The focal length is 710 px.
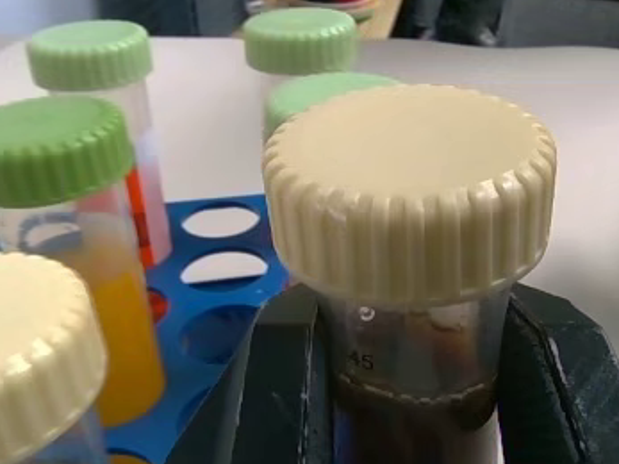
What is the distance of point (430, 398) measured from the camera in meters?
0.081

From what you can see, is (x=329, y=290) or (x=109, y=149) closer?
(x=329, y=290)

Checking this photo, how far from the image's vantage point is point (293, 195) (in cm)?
7.1

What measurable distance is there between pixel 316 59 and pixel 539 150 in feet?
0.479

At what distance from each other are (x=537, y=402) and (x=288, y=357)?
0.087 ft

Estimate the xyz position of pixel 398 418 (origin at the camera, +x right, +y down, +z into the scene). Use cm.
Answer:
(1.1, 2.2, 8.3)

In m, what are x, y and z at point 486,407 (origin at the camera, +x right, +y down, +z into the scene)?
(0.022, 0.021, 0.085)

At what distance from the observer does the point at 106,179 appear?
0.149 metres

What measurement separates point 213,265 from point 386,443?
16.1cm

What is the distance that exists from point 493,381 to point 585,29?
0.662m

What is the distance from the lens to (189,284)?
23.0cm

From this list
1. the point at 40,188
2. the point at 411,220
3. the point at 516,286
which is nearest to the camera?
the point at 411,220

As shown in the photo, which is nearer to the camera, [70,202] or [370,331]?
[370,331]

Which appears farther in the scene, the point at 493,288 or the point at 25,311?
the point at 25,311

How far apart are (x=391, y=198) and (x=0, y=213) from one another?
0.104 meters

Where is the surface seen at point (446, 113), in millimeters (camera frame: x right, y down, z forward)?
(16, -14, 83)

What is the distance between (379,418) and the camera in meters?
0.084

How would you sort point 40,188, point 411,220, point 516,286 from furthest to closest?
point 40,188, point 516,286, point 411,220

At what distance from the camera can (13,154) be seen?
13.8cm

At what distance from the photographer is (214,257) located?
244 millimetres

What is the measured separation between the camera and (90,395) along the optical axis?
0.093m

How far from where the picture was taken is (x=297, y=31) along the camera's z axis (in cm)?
21.0
